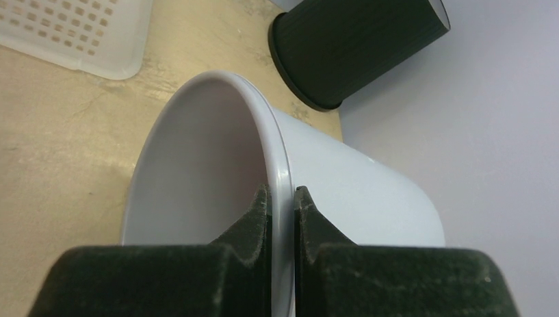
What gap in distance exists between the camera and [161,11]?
0.431 m

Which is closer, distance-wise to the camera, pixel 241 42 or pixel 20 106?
pixel 20 106

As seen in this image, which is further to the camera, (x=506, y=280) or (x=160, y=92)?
(x=506, y=280)

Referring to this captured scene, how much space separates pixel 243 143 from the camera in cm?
26.2

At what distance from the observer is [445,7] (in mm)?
585

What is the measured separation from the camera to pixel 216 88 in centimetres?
22.2

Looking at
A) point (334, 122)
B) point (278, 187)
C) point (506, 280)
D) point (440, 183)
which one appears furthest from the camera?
point (334, 122)

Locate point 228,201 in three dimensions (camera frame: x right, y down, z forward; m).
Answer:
(-0.050, 0.043, 0.295)

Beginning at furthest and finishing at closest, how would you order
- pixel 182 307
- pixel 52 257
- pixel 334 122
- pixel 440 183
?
pixel 334 122
pixel 440 183
pixel 52 257
pixel 182 307

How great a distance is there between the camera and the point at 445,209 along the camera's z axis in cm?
51.1

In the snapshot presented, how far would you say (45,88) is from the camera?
299 millimetres

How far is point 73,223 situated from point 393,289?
0.324 meters

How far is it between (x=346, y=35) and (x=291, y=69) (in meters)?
0.124

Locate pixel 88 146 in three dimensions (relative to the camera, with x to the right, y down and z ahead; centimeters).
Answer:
(-19.6, -1.3, 30.9)

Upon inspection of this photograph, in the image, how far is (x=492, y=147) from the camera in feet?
1.568

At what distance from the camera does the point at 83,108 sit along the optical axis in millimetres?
317

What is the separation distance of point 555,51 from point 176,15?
0.581 meters

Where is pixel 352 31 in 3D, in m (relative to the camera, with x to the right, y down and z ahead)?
(0.122, -0.212, 0.494)

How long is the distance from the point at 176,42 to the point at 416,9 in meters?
0.360

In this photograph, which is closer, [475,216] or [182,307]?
[182,307]

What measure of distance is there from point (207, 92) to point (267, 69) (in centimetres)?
35.2

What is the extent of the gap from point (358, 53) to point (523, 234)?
381 mm

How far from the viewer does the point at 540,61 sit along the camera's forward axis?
45.3 centimetres
